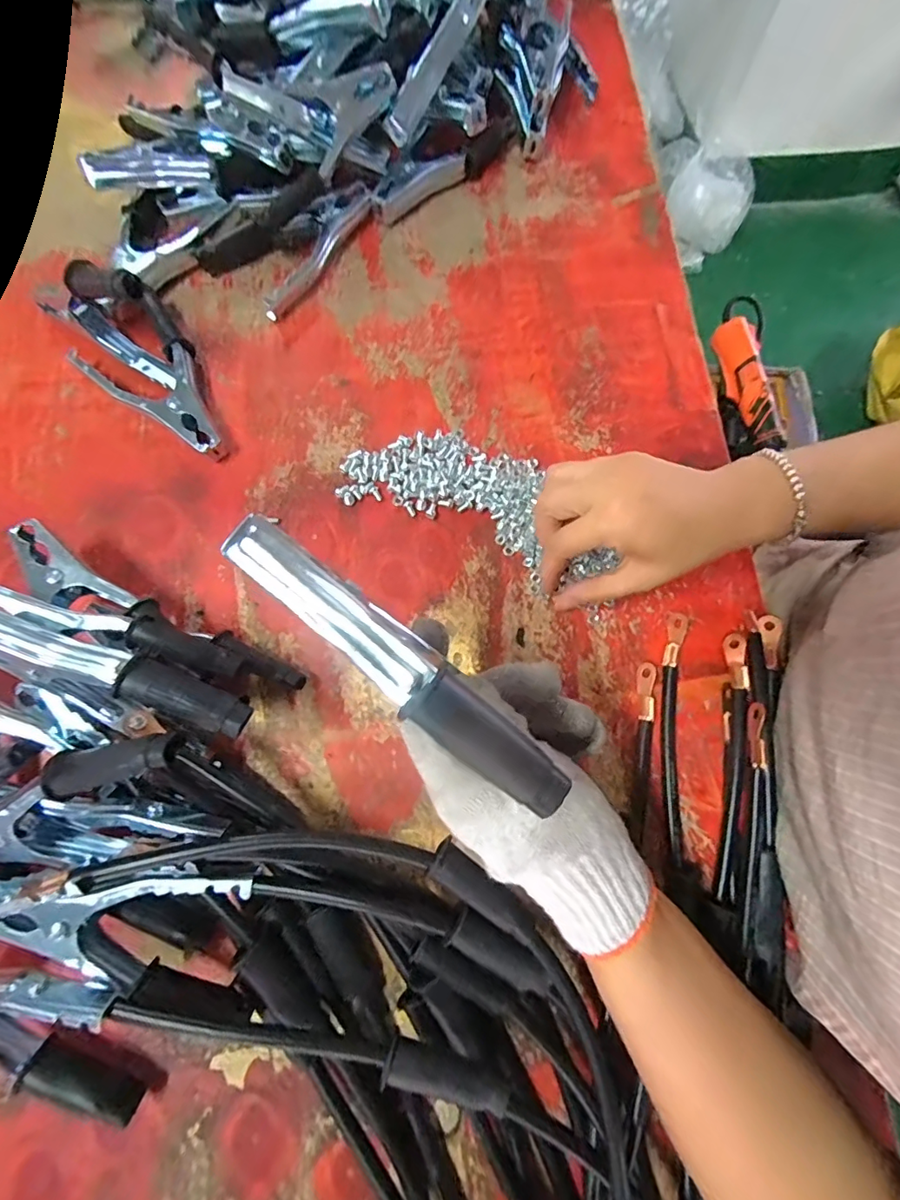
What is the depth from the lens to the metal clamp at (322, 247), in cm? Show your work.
Edge pixels: (365, 187), (267, 317)
True size across the line of sight ~ 13.3 cm
Apparent size = sqrt((365 - 267)**2 + (317 - 187)**2) = 163 px
Focal length ~ 490 px
Distance from the camera = focal length * true size / apparent size = 490 * 13.3 / 163 = 40.0 cm
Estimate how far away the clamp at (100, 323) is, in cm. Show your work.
Edge pixels: (40, 301), (214, 458)
True size across the line of sight ~ 17.5 cm
Apparent size = sqrt((214 - 40)**2 + (458 - 301)**2) = 234 px
Distance from the camera = focal length * true size / apparent size = 490 * 17.5 / 234 = 36.6 cm
